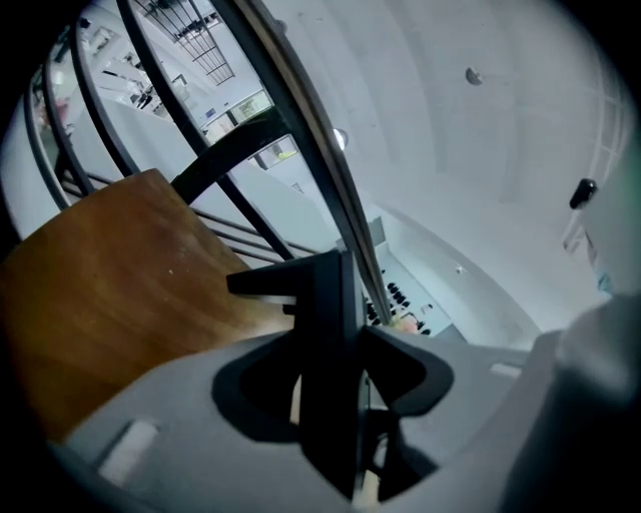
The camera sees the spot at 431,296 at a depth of 390 cm.
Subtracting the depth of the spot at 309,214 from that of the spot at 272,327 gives -197 cm.
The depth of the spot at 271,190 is 184 cm.
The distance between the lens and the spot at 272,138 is 30 cm.
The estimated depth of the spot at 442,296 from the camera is 356 cm.
